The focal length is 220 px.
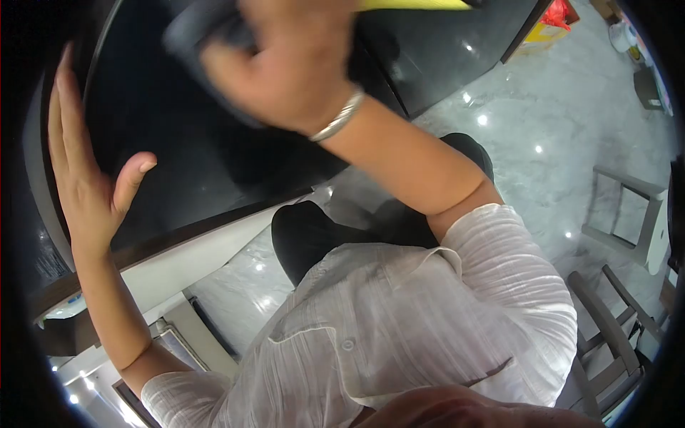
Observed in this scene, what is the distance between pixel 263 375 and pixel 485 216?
0.284 meters

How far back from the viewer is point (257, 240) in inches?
46.83

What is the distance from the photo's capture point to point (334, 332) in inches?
7.43

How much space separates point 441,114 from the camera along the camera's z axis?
2.272ft

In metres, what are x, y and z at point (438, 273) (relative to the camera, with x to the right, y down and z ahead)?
(0.085, 0.061, 0.199)

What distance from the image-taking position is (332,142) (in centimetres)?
17.2

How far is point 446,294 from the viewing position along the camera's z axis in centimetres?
17.4

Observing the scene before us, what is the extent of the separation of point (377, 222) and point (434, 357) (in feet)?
2.444

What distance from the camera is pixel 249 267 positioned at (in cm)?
125.9

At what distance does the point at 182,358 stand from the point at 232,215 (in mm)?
2282

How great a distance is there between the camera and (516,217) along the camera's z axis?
20.0 cm

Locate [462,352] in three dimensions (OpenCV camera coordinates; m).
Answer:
(0.089, 0.113, 0.133)

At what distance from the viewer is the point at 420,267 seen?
0.683ft

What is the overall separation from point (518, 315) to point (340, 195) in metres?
0.749

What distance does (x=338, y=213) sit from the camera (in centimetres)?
84.6

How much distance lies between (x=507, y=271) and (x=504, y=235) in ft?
0.137

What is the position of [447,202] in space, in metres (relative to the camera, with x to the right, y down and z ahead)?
(0.108, -0.010, 0.231)
